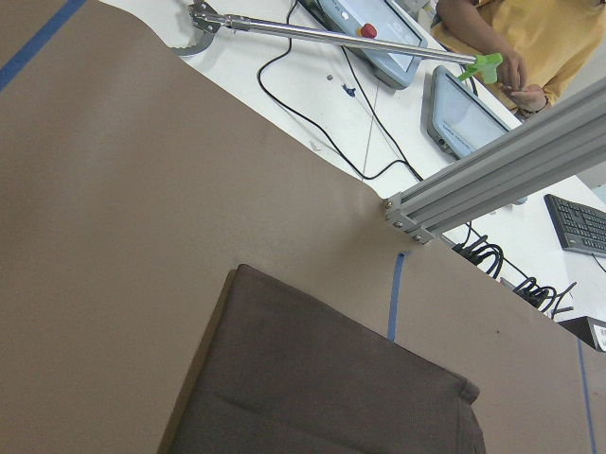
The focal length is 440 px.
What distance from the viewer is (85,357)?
0.283 meters

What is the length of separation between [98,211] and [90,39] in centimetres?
15.8

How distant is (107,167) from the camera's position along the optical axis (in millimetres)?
338

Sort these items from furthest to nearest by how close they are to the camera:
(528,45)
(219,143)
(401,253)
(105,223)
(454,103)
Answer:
(528,45) > (454,103) > (401,253) > (219,143) > (105,223)

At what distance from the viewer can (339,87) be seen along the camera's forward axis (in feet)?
2.456

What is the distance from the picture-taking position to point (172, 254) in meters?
0.344

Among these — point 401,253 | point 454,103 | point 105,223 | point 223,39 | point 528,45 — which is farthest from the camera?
point 528,45

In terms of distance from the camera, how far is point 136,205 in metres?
0.341

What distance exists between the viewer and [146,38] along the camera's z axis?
404mm

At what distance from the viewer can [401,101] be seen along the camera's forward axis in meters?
0.856

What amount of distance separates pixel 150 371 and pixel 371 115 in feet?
1.974

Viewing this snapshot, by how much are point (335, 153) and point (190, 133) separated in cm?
32.0

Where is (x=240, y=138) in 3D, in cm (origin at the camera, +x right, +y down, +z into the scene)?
(-6.2, -8.9, 42.9)

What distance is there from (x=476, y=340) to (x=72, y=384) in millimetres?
446

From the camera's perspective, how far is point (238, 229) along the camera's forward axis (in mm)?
389

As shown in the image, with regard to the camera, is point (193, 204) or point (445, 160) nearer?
point (193, 204)

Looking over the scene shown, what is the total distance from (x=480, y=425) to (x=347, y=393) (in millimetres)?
195

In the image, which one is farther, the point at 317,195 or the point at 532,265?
the point at 532,265

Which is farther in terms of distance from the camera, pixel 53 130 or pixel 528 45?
pixel 528 45

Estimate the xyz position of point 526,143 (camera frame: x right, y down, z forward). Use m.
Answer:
(0.199, -0.077, 0.392)

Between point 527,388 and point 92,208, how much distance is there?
553 mm

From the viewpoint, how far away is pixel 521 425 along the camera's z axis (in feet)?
1.737

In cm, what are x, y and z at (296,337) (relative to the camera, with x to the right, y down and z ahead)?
(-0.6, 9.4, 38.3)
